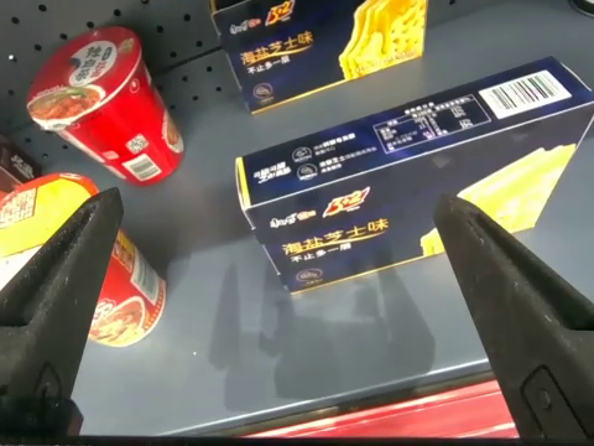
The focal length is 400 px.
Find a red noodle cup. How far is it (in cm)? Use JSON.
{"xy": [93, 99], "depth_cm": 28.1}
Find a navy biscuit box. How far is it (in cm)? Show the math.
Position in the image: (340, 190)
Endpoints: (255, 234), (590, 126)
Size in the image = √((590 - 255)² + (234 - 126)²) = 352 px
Real size ≈ 16.5 cm
Depth = focal length × real size / size in the image = 400 × 16.5 / 352 = 18.8 cm
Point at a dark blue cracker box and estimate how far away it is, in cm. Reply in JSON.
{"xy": [302, 45], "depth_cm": 32.9}
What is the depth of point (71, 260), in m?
0.091
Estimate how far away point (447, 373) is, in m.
0.229
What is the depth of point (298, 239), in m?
0.221
